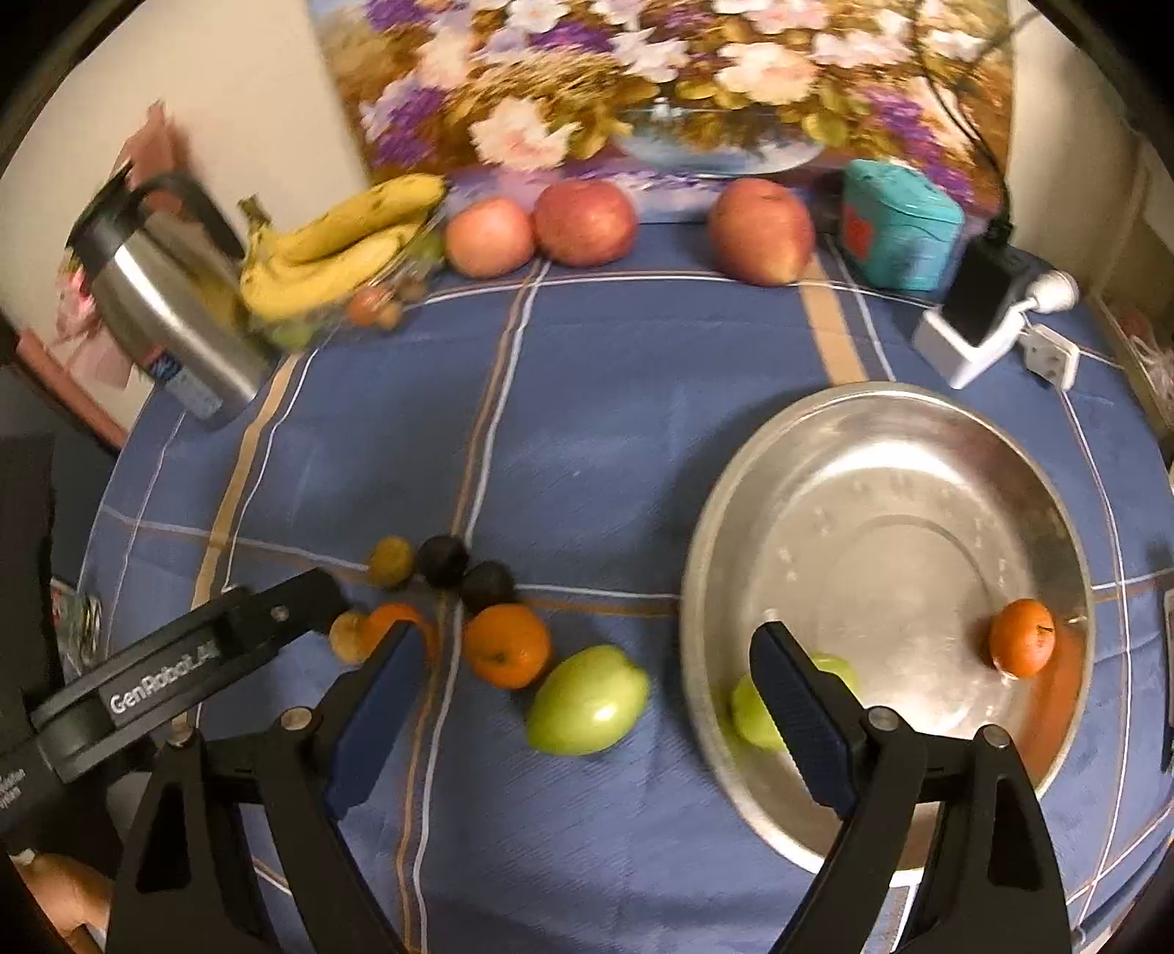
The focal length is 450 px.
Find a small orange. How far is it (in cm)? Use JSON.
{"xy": [507, 641], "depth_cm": 17.1}
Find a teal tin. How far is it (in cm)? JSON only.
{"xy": [899, 223], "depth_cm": 20.1}
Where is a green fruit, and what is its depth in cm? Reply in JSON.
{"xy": [588, 704], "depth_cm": 14.9}
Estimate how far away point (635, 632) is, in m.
0.19
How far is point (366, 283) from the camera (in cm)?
27.5
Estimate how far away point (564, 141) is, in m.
0.27
